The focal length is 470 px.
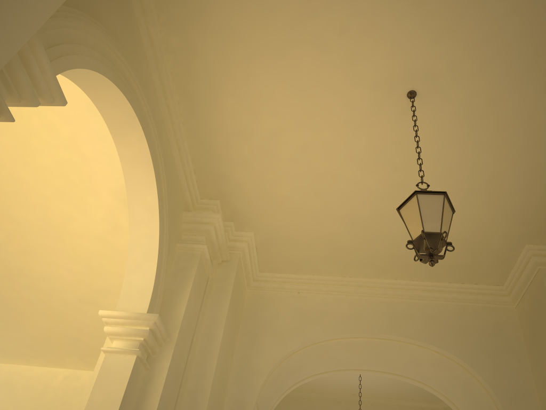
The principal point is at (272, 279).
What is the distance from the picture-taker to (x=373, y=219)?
6854mm

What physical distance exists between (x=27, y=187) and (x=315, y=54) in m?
4.97

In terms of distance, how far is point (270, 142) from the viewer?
6020mm

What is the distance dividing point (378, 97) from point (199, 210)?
3.00m

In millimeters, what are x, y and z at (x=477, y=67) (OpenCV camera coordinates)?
(2176, -2254, 4970)

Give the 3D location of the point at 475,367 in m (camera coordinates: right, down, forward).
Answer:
(3.04, 1.31, 7.02)

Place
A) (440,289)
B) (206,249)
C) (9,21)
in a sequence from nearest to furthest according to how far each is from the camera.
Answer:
(9,21), (206,249), (440,289)

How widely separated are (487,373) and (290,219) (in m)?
3.72

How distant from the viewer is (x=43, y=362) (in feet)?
40.6

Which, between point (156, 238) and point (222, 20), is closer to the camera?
point (222, 20)

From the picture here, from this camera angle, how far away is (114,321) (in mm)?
5179

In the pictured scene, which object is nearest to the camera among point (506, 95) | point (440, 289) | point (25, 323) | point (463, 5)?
point (463, 5)

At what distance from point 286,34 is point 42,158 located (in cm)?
406

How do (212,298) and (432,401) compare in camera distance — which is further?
(432,401)

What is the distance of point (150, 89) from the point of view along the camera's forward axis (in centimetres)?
521

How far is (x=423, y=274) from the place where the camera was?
25.2 ft

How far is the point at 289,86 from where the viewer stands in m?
5.39

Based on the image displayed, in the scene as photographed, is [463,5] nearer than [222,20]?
Yes

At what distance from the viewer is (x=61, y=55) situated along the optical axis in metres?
3.39

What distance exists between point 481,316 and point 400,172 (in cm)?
299

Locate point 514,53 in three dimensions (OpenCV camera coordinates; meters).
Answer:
(2.49, -2.33, 4.81)

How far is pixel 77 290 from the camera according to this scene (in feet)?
31.0

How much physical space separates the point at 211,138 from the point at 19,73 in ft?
11.1
